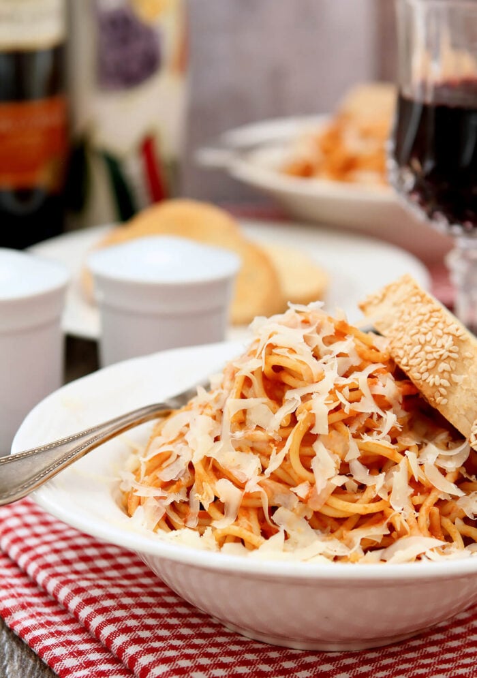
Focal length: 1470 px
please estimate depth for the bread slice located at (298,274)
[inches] 34.1
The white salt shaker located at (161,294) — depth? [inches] 28.8
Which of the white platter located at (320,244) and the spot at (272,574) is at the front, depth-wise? spot at (272,574)
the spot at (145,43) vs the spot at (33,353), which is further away spot at (145,43)
